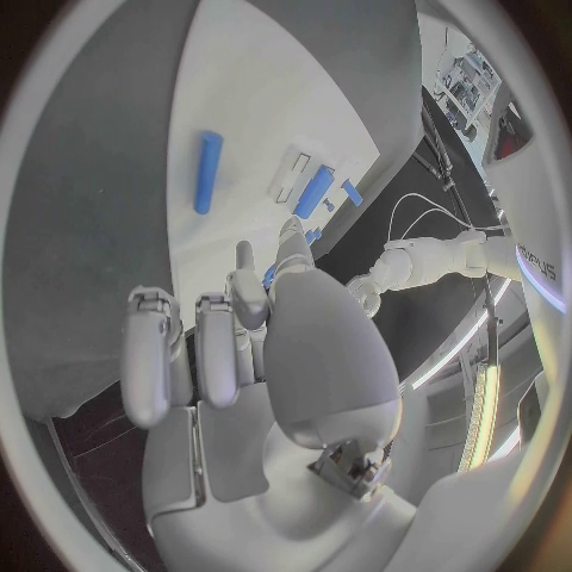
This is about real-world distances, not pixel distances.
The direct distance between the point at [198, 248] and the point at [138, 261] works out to 6 cm.
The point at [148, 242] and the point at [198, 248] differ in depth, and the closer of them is the point at [148, 242].
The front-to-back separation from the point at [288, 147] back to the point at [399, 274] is 21 cm.
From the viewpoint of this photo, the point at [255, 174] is 14 cm away.
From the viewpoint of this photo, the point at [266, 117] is 10 cm away.
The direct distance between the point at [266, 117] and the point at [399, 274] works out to 41 cm.
